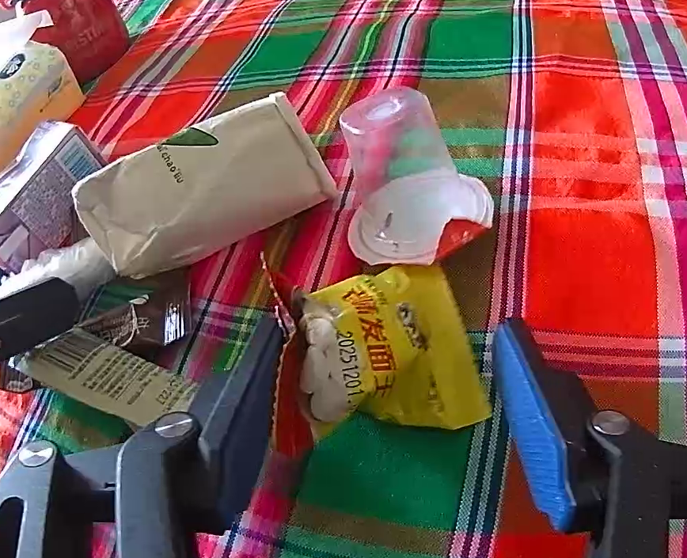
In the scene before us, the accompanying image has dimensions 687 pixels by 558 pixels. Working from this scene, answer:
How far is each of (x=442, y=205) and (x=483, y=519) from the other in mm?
93

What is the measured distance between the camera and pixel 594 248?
138 mm

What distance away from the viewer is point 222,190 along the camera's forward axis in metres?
0.150

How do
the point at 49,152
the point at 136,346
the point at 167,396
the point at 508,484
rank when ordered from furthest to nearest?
the point at 49,152
the point at 136,346
the point at 167,396
the point at 508,484

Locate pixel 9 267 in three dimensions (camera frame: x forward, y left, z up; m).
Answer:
(0.186, 0.154, 0.000)

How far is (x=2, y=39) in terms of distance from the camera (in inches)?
9.41

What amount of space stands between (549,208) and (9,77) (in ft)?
1.048

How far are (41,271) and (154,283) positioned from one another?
0.047 m

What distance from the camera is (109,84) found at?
0.982 feet

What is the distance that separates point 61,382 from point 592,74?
23.9cm

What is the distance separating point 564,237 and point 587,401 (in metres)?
0.075

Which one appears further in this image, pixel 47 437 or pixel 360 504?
pixel 47 437

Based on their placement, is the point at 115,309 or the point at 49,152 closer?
the point at 115,309

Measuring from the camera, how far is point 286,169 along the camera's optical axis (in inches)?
5.98

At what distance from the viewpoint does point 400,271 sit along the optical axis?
13.5 cm

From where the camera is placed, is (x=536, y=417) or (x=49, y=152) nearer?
(x=536, y=417)

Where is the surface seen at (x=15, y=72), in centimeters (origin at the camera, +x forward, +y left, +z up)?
(24.4, 21.9, 12.3)

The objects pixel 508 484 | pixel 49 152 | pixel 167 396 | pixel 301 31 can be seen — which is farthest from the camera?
pixel 301 31

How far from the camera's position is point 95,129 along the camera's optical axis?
265 mm

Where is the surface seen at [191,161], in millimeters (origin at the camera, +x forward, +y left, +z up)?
(146, 49, 36)

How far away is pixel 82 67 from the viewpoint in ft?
1.005

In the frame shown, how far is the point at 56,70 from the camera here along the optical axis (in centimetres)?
26.1

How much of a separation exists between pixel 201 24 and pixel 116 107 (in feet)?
0.324
